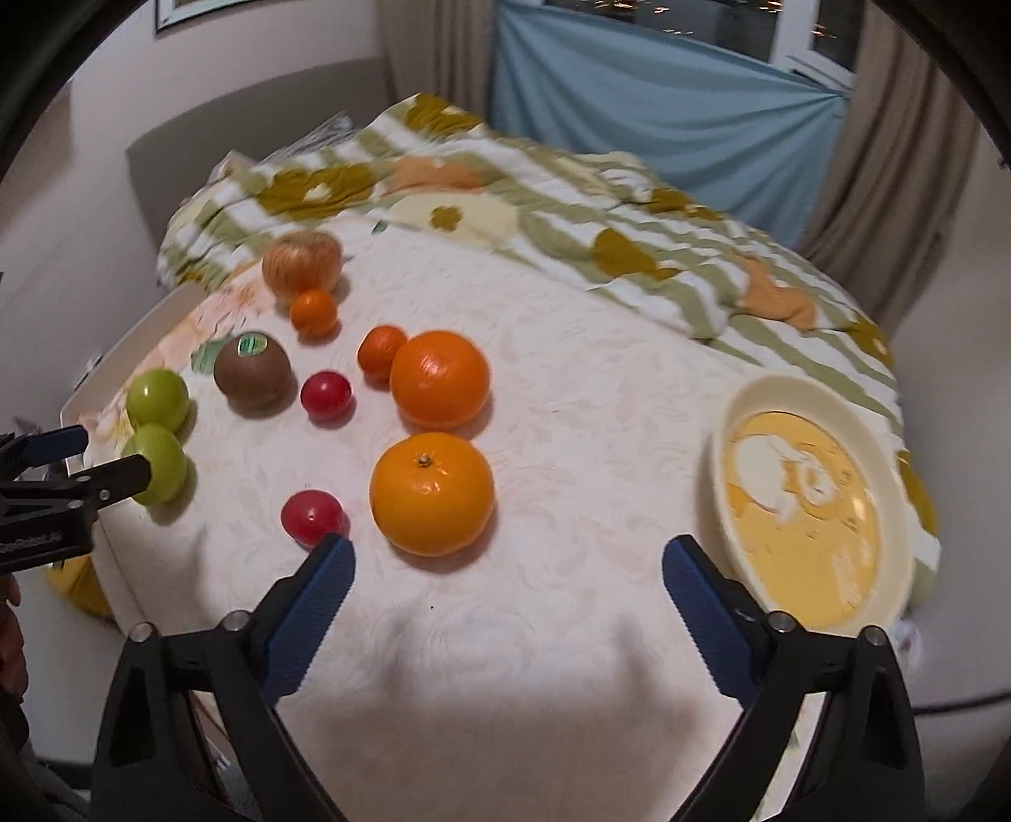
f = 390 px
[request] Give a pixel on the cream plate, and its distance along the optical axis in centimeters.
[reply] (814, 505), 20.0 cm
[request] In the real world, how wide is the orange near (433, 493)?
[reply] ~5.7 cm
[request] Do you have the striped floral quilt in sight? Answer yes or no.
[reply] yes
